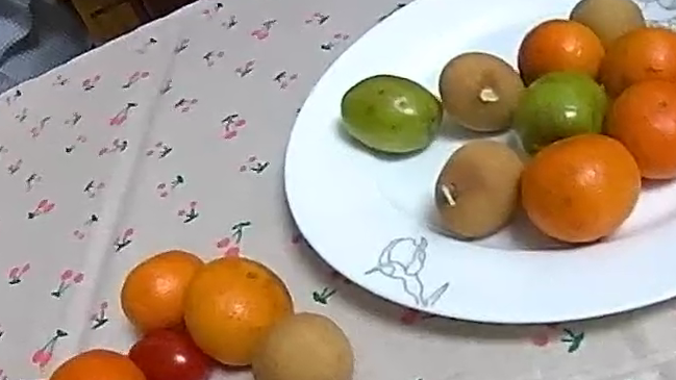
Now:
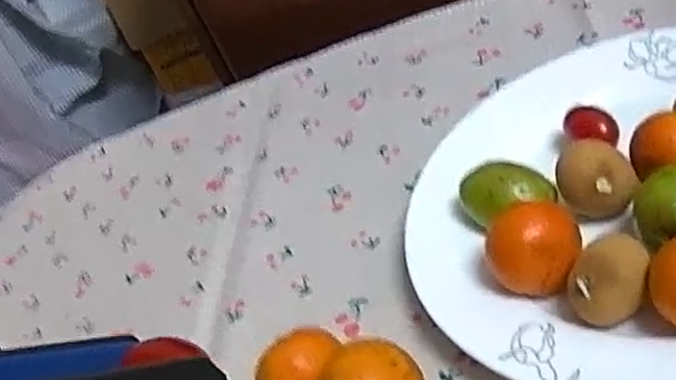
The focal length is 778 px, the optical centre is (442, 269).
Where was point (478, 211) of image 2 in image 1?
[358, 127]
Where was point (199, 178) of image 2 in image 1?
[104, 115]
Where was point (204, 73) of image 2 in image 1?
[128, 18]
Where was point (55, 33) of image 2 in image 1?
out of view
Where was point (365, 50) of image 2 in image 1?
out of view
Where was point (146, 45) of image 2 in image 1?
out of view
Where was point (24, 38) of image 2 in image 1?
out of view
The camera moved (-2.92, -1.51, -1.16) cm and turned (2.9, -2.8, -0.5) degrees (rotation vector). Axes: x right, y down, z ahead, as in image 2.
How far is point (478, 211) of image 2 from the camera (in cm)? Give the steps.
Same point in image 1: (358, 127)
Lens distortion: small
Without the rotation = (358, 127) rotated by (-2.9, 2.8, 0.5) degrees = (398, 167)
Parallax in x = 398 - 478 = -80 px
Pixels from centre = 398 - 442 = -44 px
Depth = (focal length * move right - pixels from centre * move ahead) / parallax = (778 * (-2.92) - (-44) * (-1.16)) / (-80) = (-2271.76 - 51.04) / (-80) = -2322.8 / (-80) = 29.0 cm
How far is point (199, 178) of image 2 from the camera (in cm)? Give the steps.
Same point in image 1: (104, 115)
Lens distortion: too large to triangulate
Estimated depth ≈ 41.1 cm
